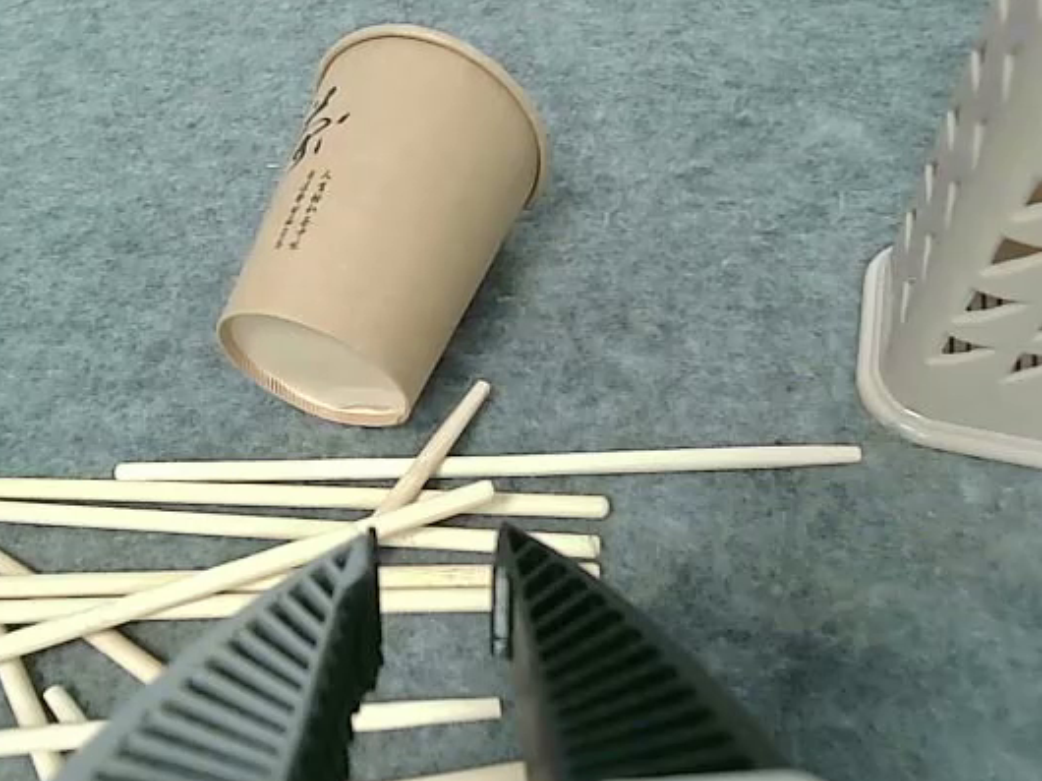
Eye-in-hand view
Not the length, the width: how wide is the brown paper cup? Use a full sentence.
The physical width of the brown paper cup comes out to 5.4 centimeters.
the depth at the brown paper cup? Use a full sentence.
The distance from the camera to the brown paper cup is 20.6 centimeters.
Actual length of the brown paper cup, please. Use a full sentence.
The true length of the brown paper cup, not its pixel size, is 10.0 centimeters.
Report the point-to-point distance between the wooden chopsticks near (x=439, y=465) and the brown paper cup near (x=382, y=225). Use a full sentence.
distance from the wooden chopsticks to the brown paper cup is roughly 6.0 centimeters
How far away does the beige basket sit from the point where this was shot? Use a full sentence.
The beige basket sits 17.5 centimeters from the camera.
